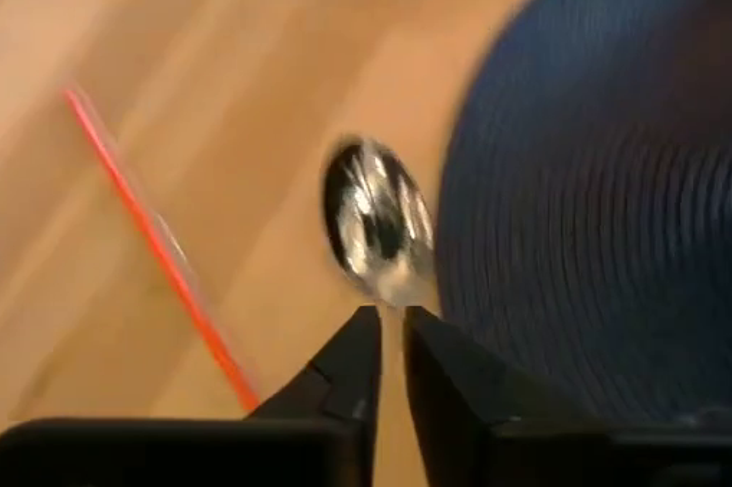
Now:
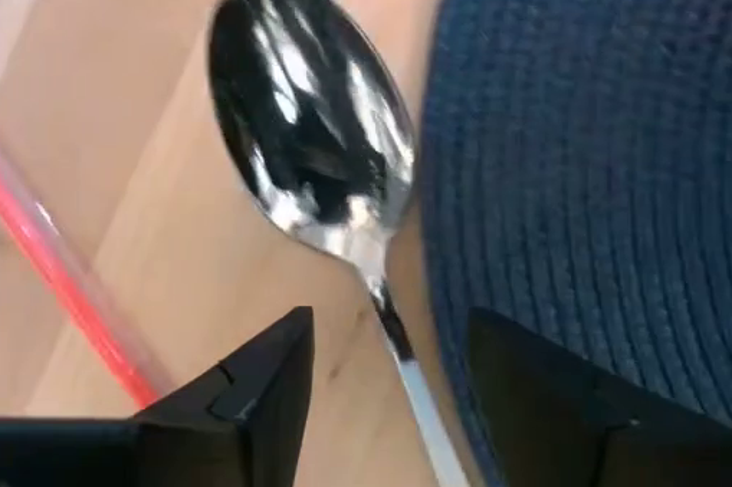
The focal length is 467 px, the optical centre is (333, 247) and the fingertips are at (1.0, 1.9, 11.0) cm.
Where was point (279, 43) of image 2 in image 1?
[367, 173]
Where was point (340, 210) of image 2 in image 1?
[387, 269]
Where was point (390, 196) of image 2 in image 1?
[420, 256]
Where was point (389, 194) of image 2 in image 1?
[419, 255]
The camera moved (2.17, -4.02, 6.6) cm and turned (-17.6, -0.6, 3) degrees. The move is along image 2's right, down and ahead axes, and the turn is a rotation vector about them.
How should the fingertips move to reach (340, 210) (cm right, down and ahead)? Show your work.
Same point in image 1: (387, 269)
Lens distortion: small
Without the rotation = (387, 269) rotated by (17.6, 0.6, -3) degrees = (391, 120)
Disparity in y = 120 - 210 = -90 px
Pixels from centre = 120 - 247 = -127 px
Depth = (focal length * move down - pixels from centre * move ahead) / disparity = (467 * (-4.02) - (-127) * 6.6) / (-90) = (-1877.34 - (-838.2)) / (-90) = -1039.14 / (-90) = 11.5 cm
Right of the camera = (x - centre x) * depth / focal length = (340 - 333) * 11.5 / 467 = 0.2 cm
Down from the camera = (y - centre y) * depth / focal length = (210 - 247) * 11.5 / 467 = -0.9 cm
Offset = (right, down, depth) - fingertips = (0.2, -0.9, 11.5) - (1.0, 1.9, 11.0) = (-0.8, -2.8, 0.5) cm
Is that point where the fingertips would close? no
